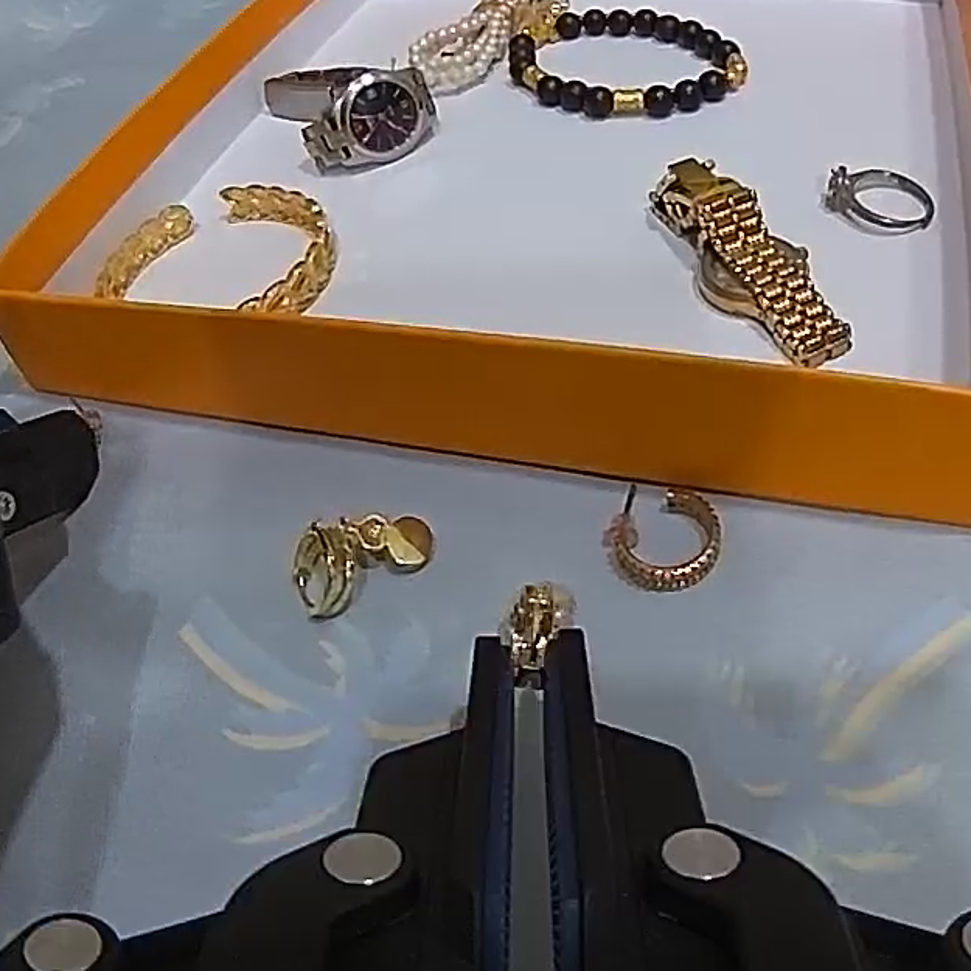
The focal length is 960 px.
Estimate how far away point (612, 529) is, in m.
0.16
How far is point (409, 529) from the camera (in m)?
0.16
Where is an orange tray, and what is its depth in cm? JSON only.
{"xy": [496, 429], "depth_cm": 16.4}
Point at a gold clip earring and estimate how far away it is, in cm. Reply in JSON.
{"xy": [356, 555], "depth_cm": 16.2}
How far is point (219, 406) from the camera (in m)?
0.19
